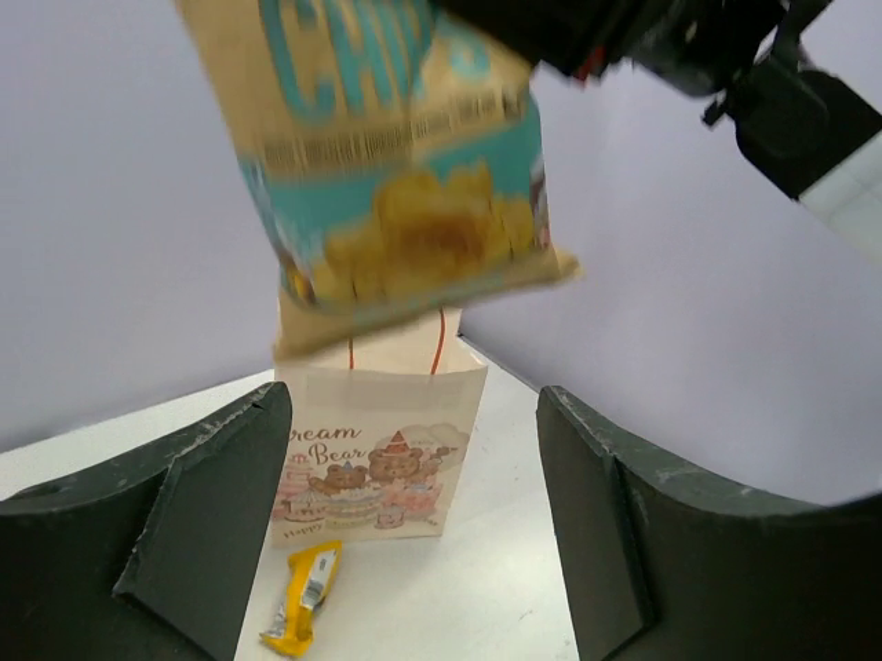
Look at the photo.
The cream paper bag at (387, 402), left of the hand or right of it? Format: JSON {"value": "left"}
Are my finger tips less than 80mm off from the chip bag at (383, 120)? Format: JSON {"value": false}
